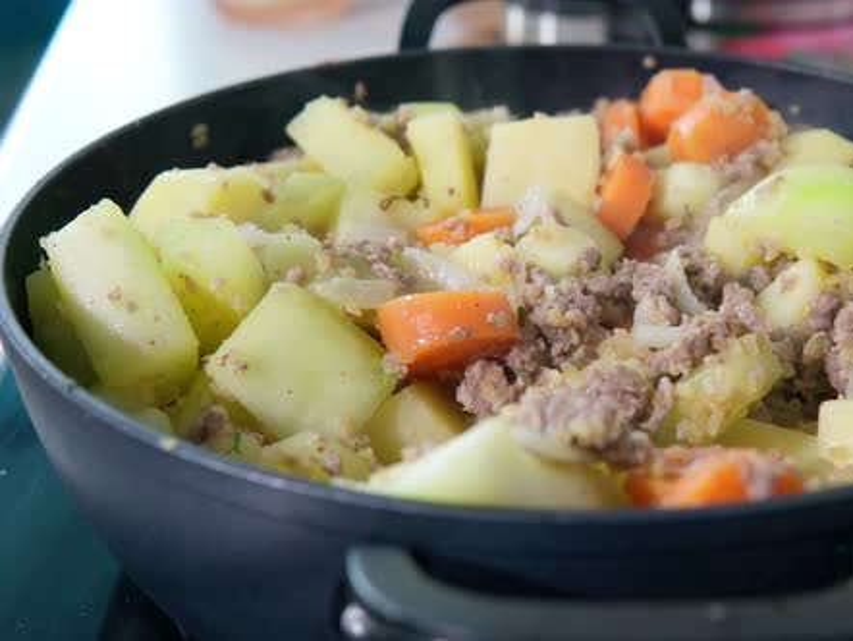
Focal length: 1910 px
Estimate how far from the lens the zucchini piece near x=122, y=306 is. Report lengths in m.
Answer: 0.435 m
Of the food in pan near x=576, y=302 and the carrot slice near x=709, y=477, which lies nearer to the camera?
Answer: the carrot slice
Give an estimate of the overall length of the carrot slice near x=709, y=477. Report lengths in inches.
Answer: 1.3 in
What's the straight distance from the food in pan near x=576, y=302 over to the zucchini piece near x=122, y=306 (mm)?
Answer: 106 mm
